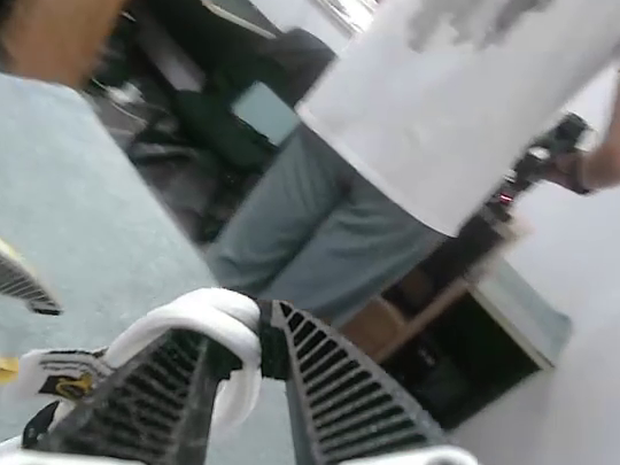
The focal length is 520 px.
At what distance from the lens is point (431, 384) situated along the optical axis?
1814 millimetres

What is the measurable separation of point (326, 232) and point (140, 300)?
436mm

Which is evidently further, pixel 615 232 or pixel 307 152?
pixel 615 232

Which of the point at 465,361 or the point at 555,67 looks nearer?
the point at 555,67

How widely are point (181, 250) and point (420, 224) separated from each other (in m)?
0.406

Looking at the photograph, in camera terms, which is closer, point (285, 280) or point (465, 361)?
point (285, 280)

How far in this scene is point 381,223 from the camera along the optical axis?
2.978 ft

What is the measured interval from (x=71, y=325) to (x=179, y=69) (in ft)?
7.253

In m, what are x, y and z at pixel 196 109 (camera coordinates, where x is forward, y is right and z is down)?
(1.984, -0.436, -0.473)

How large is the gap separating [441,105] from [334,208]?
0.267 m

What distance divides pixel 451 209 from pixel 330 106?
269 mm

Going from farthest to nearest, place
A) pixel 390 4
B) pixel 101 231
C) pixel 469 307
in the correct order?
1. pixel 469 307
2. pixel 390 4
3. pixel 101 231

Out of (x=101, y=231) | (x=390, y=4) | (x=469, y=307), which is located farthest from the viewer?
(x=469, y=307)

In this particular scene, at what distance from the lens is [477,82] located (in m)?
0.795

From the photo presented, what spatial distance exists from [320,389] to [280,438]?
534 mm

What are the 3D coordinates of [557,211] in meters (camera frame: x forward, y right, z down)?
(1.946, 0.898, -0.076)

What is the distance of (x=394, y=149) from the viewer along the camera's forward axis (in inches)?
33.90

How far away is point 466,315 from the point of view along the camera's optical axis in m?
1.708

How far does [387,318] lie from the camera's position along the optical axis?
150.5cm

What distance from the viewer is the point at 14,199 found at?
0.587 m

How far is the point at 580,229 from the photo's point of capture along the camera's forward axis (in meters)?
1.906

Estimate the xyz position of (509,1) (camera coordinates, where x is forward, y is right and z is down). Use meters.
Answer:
(0.748, 0.281, -0.327)

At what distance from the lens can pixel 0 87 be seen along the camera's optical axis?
72.6cm
